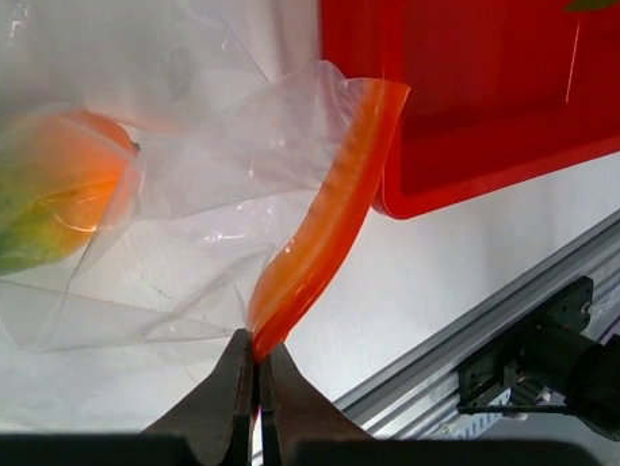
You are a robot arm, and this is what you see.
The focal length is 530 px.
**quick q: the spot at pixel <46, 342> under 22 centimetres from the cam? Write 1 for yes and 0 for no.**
0

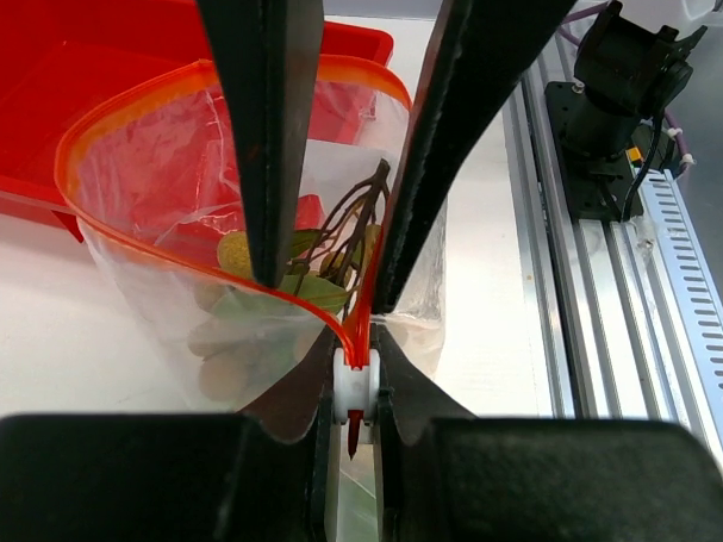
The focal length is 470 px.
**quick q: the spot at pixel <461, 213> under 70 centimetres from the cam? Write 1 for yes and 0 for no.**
1

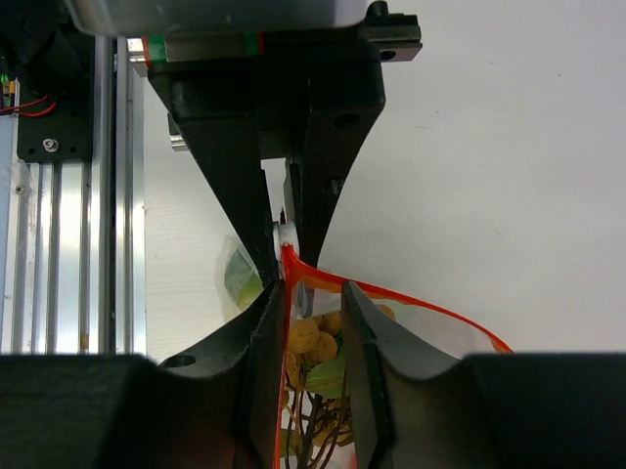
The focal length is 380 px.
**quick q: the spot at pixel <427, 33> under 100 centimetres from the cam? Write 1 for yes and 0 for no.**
1

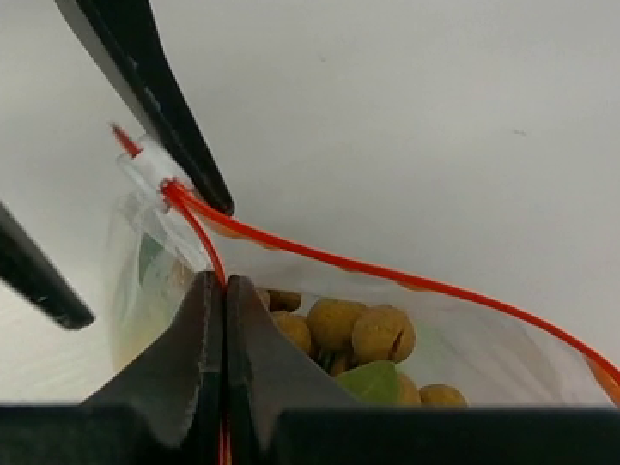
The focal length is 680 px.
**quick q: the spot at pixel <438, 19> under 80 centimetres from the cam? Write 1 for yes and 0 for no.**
1

